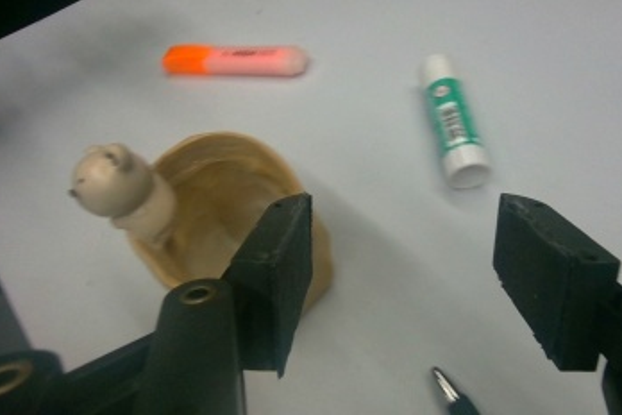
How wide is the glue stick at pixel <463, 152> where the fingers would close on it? Somewhere near 0.022 meters.
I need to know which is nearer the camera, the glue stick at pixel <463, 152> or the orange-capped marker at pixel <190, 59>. The glue stick, by the look of it.
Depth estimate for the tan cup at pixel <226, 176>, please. The depth is 0.190 meters.
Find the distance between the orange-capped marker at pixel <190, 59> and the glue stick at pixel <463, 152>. 0.236 meters
